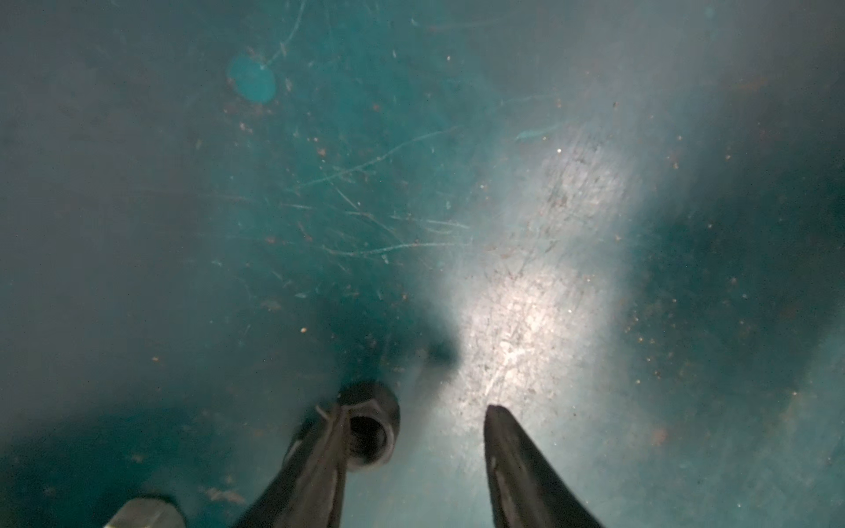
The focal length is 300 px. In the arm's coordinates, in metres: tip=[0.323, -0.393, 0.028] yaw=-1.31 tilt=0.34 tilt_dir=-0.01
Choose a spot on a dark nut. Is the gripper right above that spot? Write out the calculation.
Dark nut: pixel (371, 429)
Going straight down, the gripper lands at: (414, 396)
Gap right in the picture ≈ -0.017 m
Gap up in the picture ≈ -0.008 m
Picture right, in the arm's axes = (cos(yaw), sin(yaw)) = (cos(-1.31), sin(-1.31)) = (0.258, -0.966)
Picture up, in the arm's axes = (-sin(yaw), cos(yaw)) = (0.966, 0.258)
Move = gap right * picture right + gap up * picture up = -0.017 * (0.258, -0.966) + (-0.008) * (0.966, 0.258) = (-0.012, 0.014) m
New position = tip + move = (0.323, -0.393) + (-0.012, 0.014) = (0.311, -0.379) m
Distance to move = sqrt((-0.012)^2 + 0.014^2) = 0.018 m
Lined up (within 0.02 m)? 0.018 < 0.02, so yes
